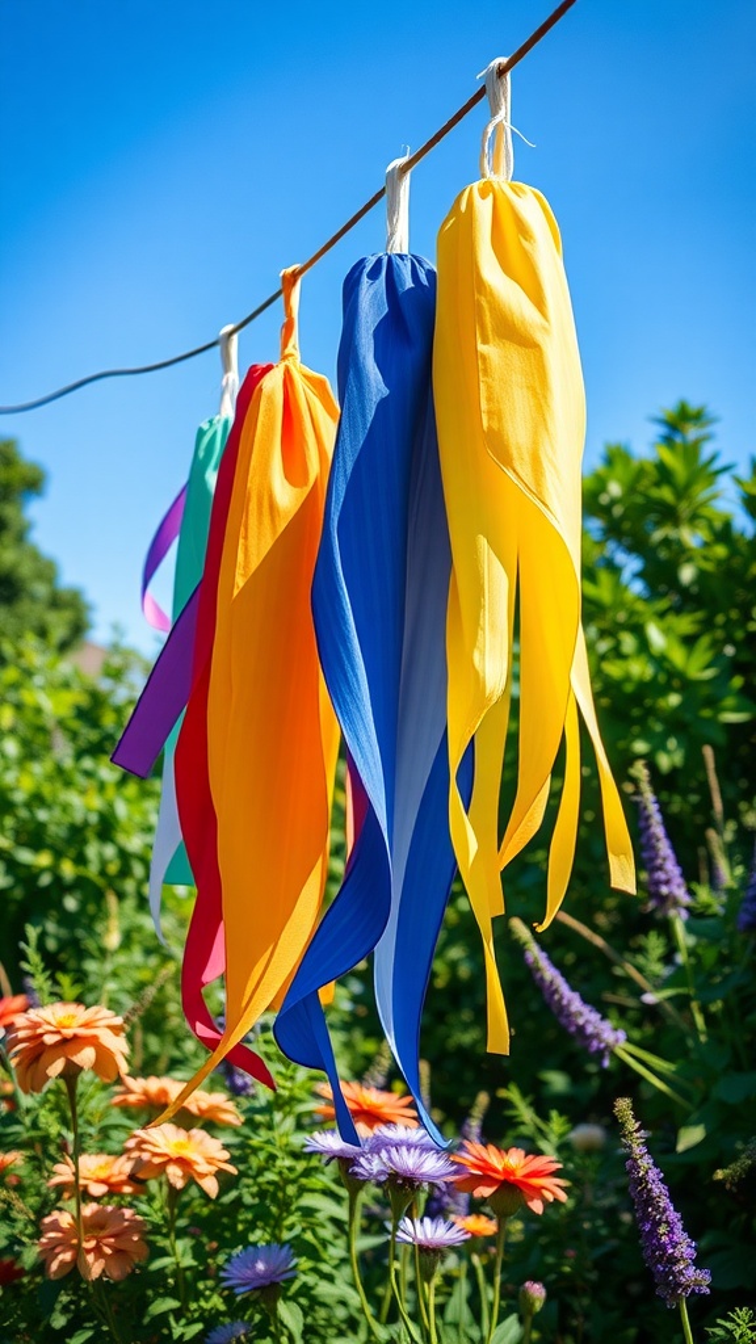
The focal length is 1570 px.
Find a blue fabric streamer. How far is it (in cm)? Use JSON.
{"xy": [382, 664], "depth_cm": 131.5}
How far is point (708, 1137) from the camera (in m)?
1.725
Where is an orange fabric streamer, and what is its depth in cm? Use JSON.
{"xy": [274, 691], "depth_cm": 138.9}
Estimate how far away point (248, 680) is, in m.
1.387
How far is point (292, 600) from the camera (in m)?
1.407
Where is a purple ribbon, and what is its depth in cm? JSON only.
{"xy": [160, 696], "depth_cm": 159.6}
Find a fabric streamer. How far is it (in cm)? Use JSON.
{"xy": [515, 536], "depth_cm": 126.9}
